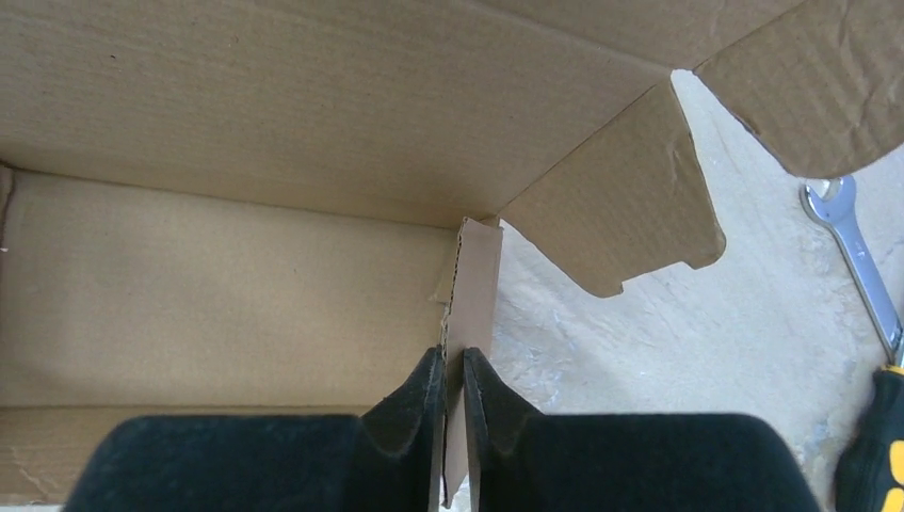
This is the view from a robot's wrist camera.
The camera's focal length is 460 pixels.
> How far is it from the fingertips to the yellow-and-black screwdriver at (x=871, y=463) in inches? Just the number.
10.9
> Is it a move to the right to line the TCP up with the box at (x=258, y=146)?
no
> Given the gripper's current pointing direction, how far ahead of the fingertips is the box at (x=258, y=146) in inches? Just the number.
1.6
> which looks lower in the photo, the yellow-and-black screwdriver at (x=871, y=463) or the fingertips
the yellow-and-black screwdriver at (x=871, y=463)
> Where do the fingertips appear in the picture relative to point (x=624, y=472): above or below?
above
